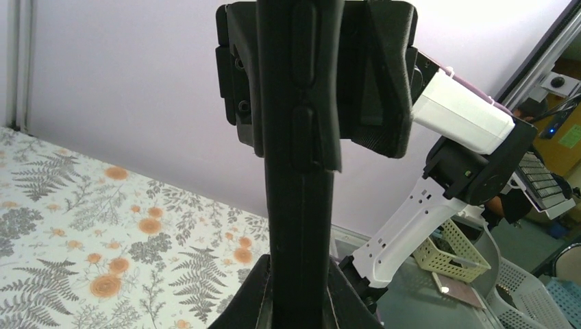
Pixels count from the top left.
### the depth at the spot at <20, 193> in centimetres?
52.0 cm

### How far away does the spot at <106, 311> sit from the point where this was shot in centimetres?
42.2 cm

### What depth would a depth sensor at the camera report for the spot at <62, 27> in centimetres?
60.4 cm

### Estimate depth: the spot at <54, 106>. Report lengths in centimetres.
67.7 cm

